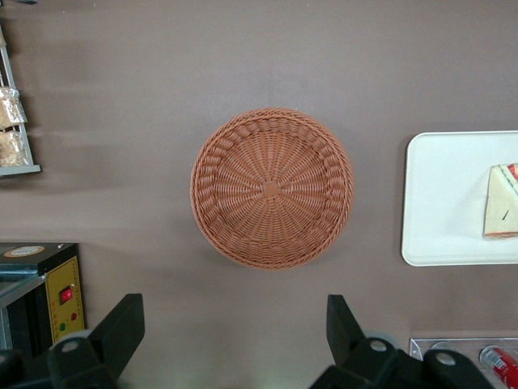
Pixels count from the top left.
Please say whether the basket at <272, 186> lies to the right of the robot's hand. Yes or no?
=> Yes.
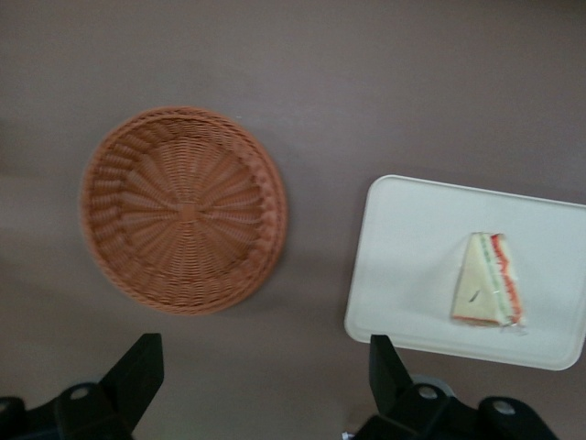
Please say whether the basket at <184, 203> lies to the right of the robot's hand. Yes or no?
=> No.
